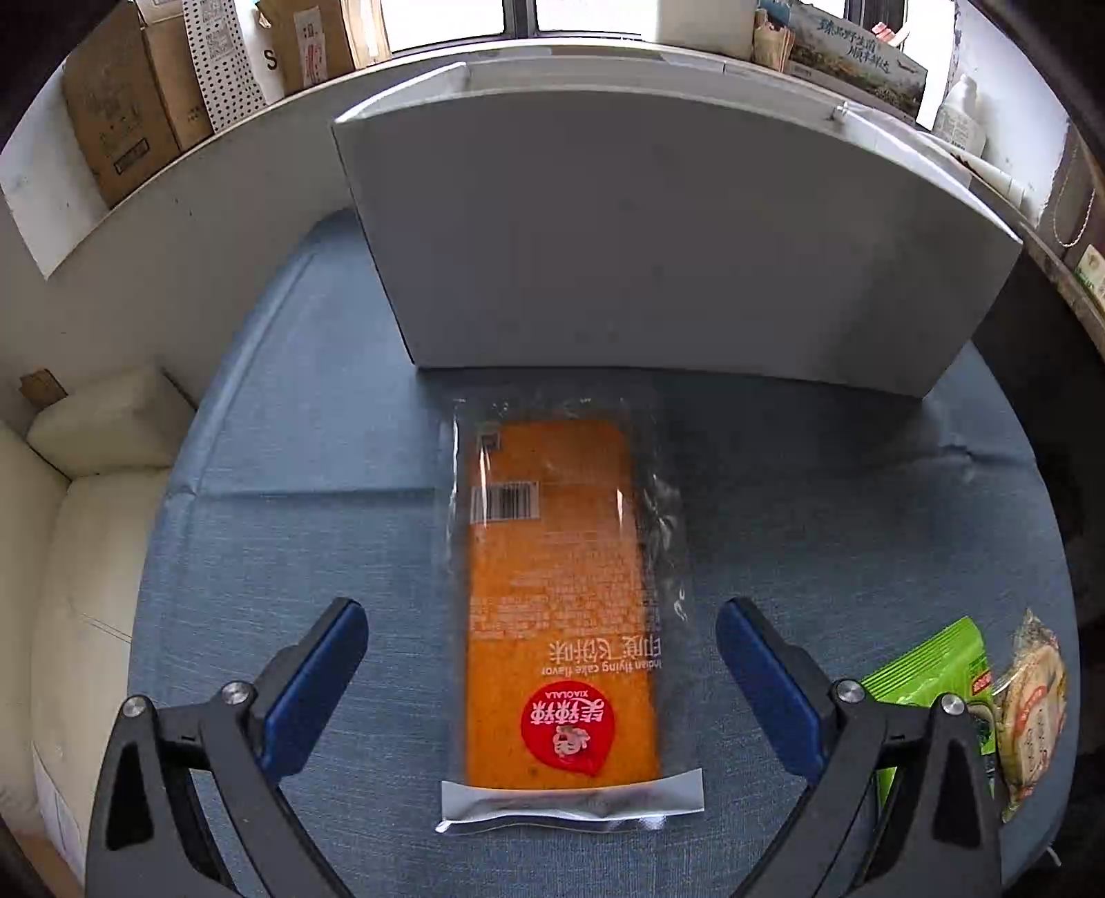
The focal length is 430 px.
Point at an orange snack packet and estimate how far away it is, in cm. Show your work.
Position in the image: (561, 603)
Edges: (469, 604), (655, 604)
Apparent span = 655 - 469 = 186 px
Actual span ≈ 5.9 cm
Depth = focal length * actual span / apparent span = 430 * 5.9 / 186 = 13.6 cm
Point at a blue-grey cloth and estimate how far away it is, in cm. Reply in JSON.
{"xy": [872, 519], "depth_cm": 14.0}
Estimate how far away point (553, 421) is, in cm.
16.6
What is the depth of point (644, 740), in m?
0.104
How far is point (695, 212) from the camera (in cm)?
11.2
